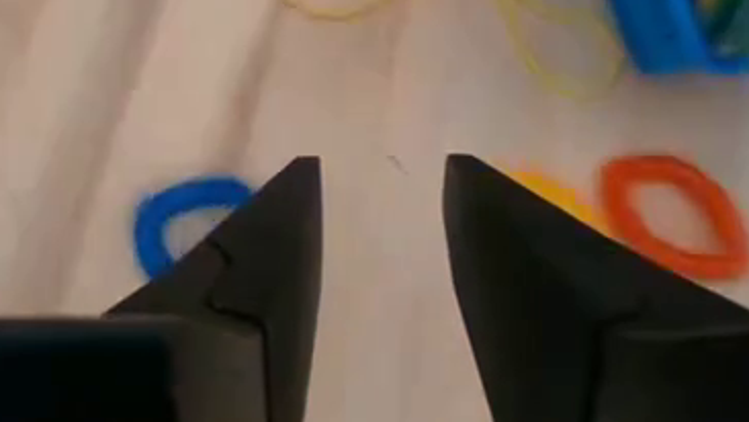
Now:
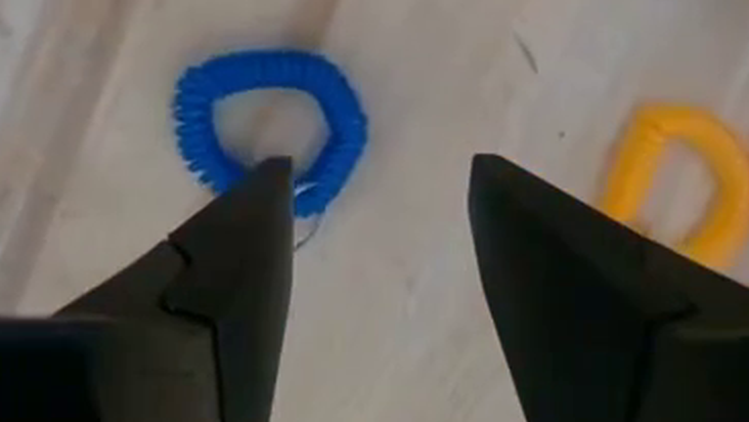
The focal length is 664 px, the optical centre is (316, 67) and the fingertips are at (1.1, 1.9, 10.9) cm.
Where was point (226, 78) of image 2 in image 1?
[170, 204]
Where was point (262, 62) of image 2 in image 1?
[194, 186]
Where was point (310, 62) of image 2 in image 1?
[230, 186]
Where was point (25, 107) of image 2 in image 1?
[26, 250]
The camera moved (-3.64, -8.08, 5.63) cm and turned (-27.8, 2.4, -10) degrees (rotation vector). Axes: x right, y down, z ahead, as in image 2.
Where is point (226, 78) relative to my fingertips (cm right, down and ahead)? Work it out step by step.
In image 1: (170, 204)
Lens distortion: small
Without the rotation = (170, 204) rotated by (27.8, -2.4, 10) degrees = (142, -156)
Disparity in y = -156 - 78 = -234 px
Pixels from centre = -156 - 67 = -223 px
Depth = (focal length * move down - pixels from centre * move ahead) / disparity = (664 * (-8.08) - (-223) * 5.63) / (-234) = (-5365.12 - (-1255.49)) / (-234) = -4109.63 / (-234) = 17.6 cm
Right of the camera = (x - centre x) * depth / focal length = (226 - 316) * 17.6 / 664 = -2.4 cm
Down from the camera = (y - centre y) * depth / focal length = (78 - 67) * 17.6 / 664 = 0.3 cm
From the fingertips = (right, down, depth) - fingertips = (-2.4, 0.3, 17.6) - (1.1, 1.9, 10.9) = (-3.5, -1.6, 6.7) cm
Between the fingers? no
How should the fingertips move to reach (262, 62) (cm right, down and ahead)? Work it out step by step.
In image 1: (194, 186)
Lens distortion: small
Without the rotation = (194, 186) rotated by (27.8, -2.4, 10) degrees = (169, -170)
Disparity in y = -170 - 62 = -232 px
Pixels from centre = -170 - 67 = -237 px
Depth = (focal length * move down - pixels from centre * move ahead) / disparity = (664 * (-8.08) - (-237) * 5.63) / (-232) = (-5365.12 - (-1334.31)) / (-232) = -4030.81 / (-232) = 17.4 cm
Right of the camera = (x - centre x) * depth / focal length = (262 - 316) * 17.4 / 664 = -1.4 cm
Down from the camera = (y - centre y) * depth / focal length = (62 - 67) * 17.4 / 664 = -0.1 cm
From the fingertips = (right, down, depth) - fingertips = (-1.4, -0.1, 17.4) - (1.1, 1.9, 10.9) = (-2.5, -2.0, 6.5) cm
Between the fingers? no
